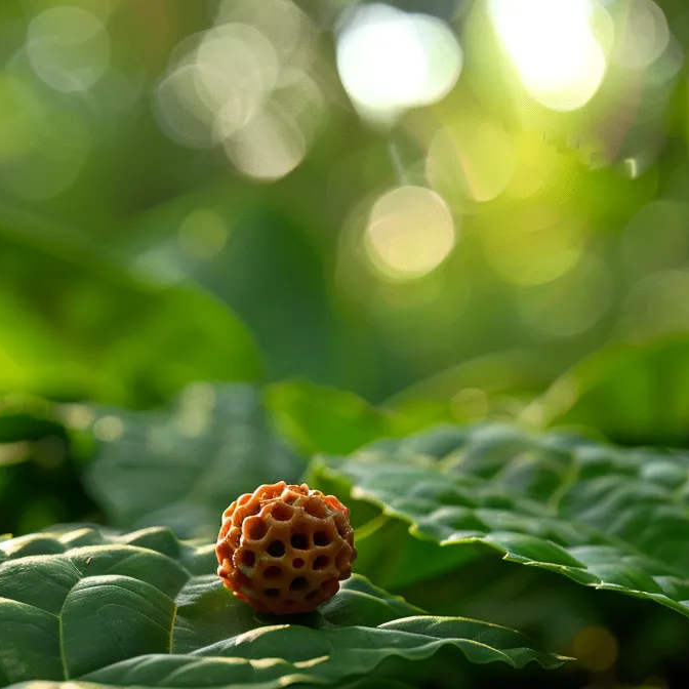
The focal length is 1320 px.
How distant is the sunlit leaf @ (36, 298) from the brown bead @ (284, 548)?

Approximately 15.6 centimeters.

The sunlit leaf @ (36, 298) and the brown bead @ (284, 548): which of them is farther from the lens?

The sunlit leaf.

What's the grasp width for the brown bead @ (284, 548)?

Approximately 1.8 centimeters.

